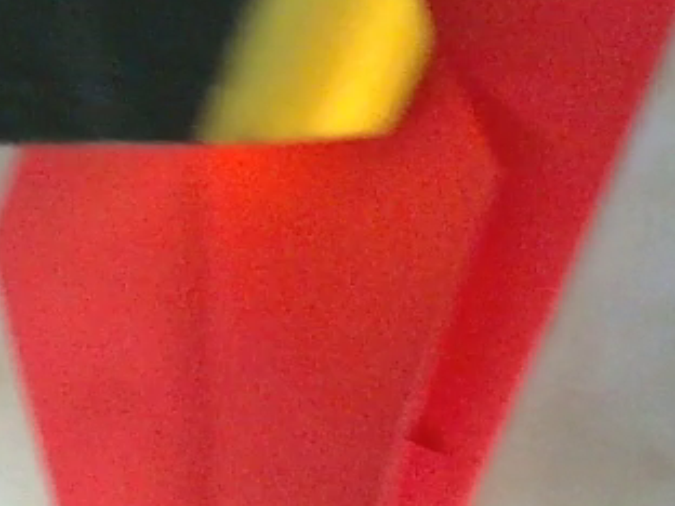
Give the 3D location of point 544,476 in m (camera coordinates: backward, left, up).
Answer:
(-0.121, -0.029, -0.031)

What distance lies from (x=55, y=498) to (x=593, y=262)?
0.326ft

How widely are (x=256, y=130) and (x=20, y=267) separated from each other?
3.12 inches

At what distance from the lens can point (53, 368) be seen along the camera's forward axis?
148mm

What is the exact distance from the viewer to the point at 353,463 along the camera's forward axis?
127mm

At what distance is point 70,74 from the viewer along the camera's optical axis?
0.265ft

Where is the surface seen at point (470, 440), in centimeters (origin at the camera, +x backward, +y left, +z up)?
(-12.3, -1.9, -2.7)

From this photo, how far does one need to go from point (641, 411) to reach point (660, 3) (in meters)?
0.054

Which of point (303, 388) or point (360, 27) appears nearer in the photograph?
point (360, 27)

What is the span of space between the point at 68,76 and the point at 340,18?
0.032m

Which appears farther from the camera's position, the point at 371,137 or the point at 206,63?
the point at 371,137

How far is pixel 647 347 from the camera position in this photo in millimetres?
117

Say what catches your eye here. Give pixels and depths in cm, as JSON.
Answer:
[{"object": "paper", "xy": [265, 357], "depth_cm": 13.3}]

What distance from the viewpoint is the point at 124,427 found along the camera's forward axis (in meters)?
0.142

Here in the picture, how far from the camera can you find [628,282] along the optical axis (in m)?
0.118

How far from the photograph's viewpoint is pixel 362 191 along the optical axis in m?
0.128

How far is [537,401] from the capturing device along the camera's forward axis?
12.1 centimetres

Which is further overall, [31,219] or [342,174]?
[31,219]
